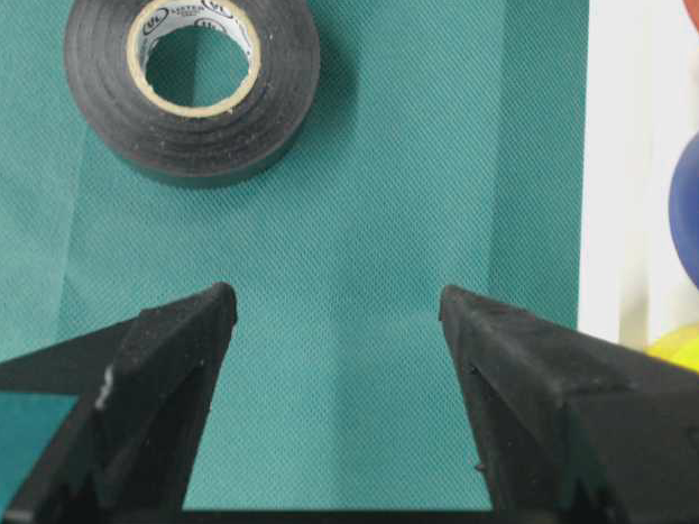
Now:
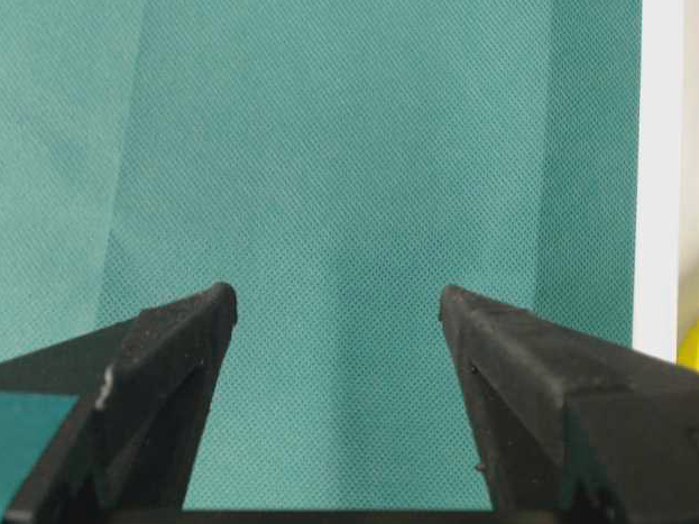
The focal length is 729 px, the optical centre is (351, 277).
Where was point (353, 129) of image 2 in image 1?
[308, 172]
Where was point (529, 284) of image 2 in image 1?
hidden
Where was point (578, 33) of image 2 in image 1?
[525, 76]
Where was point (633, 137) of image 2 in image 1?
[578, 177]
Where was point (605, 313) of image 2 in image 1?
hidden
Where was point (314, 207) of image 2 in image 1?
[270, 249]
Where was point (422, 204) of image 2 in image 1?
[375, 245]
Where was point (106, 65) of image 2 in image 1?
[58, 109]
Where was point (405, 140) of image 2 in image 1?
[358, 182]
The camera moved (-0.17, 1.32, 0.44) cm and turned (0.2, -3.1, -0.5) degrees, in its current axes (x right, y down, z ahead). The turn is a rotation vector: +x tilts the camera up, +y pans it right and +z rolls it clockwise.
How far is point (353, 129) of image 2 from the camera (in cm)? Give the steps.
In image 1: (308, 172)
Lens distortion: small
Corrected for the turn = (308, 172) rotated by (-0.2, 3.1, 0.5) degrees = (348, 175)
Disparity in y = 175 - 129 = 46 px
Pixels from centre = 175 - 277 = -102 px
Depth = (focal length * move down - pixels from centre * move ahead) / disparity = (729 * 1.32 - (-102) * 0.44) / 46 = (962.28 - (-44.88)) / 46 = 1007.16 / 46 = 21.9 cm
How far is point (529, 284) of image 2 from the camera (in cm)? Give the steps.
In image 1: hidden, so can't triangulate
Depth by eye ≈ 22.0 cm
